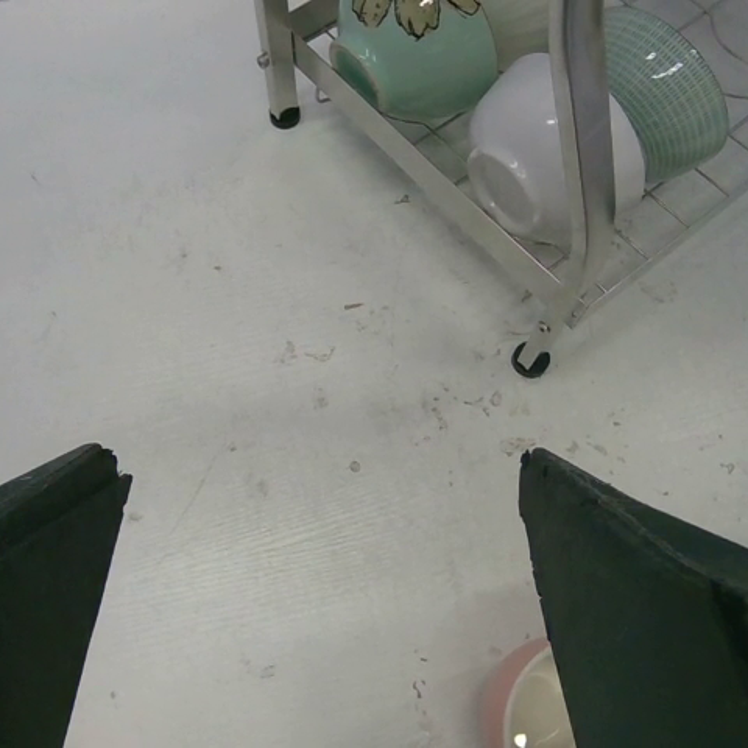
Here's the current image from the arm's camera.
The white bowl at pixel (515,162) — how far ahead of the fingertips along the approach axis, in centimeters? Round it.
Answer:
Something like 24 cm.
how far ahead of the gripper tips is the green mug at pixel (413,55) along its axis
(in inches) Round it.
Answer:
12 in more.
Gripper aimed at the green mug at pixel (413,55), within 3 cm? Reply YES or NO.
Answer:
NO
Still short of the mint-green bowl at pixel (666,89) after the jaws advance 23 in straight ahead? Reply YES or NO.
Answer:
NO
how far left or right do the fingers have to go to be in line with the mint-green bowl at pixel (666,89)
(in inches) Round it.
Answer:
About 7 in to the right, I think.
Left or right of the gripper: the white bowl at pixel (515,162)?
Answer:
Right, judging by the image.
